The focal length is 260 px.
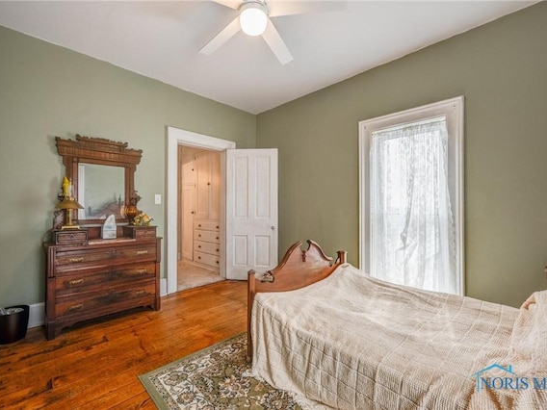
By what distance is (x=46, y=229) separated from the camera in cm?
250

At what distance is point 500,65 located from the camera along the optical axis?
2.24 metres

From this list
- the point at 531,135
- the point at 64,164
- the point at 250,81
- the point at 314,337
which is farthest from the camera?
the point at 250,81

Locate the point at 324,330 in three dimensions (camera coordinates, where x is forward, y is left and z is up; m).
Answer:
(1.40, -0.27, -0.68)

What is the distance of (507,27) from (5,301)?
500 centimetres

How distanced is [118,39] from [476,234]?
3.84 m

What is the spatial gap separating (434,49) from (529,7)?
0.67 meters

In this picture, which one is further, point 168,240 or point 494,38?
point 168,240

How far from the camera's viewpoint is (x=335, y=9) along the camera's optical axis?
5.77 ft

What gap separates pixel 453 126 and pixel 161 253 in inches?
136

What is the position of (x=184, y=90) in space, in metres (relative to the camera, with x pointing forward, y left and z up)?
(3.55, 1.24, 1.58)

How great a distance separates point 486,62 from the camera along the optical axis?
2.30 m

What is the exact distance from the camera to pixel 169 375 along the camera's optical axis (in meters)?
1.73

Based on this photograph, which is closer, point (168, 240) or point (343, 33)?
point (343, 33)

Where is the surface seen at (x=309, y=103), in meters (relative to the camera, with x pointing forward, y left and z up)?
(3.72, -0.51, 1.46)

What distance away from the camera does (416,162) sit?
8.79ft

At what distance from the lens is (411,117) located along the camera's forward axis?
2.73 meters

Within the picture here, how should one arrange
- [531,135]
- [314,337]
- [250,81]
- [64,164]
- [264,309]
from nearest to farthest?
[314,337] < [264,309] < [531,135] < [64,164] < [250,81]

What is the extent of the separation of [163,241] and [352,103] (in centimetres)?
297

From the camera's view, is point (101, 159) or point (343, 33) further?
point (101, 159)

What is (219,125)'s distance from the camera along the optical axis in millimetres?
3970

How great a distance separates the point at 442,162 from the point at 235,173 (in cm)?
268

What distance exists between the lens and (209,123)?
3845 mm
